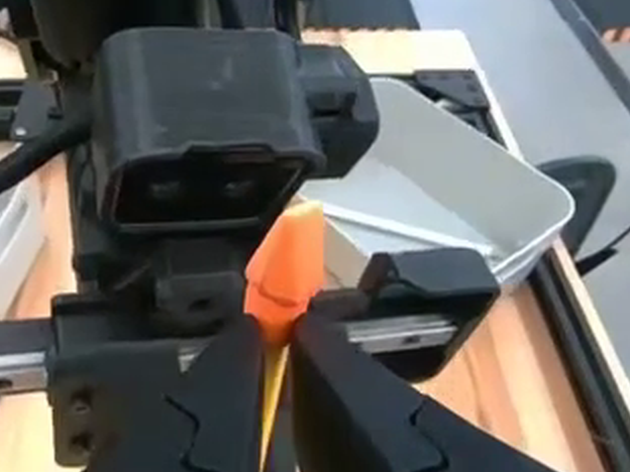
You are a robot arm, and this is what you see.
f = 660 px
Input: Which one is closer to the lens, pixel (519,210) or pixel (435,305), in this image?
Output: pixel (435,305)
Input: Distance from camera: which is greater, pixel (318,71) or pixel (495,184)?
Output: pixel (495,184)
Input: I want to know how far pixel (342,9) is from the camera. Measure in cm.
Output: 245.6 cm
Input: how far pixel (49,234) from pixel (342,9)
Measure in cm.
Output: 214.4 cm
Input: What's the camera's distance to pixel (49,234), in cm?
Output: 51.1 cm
Input: Give me the depth of pixel (544,331). Measure in cm.
Output: 50.3 cm
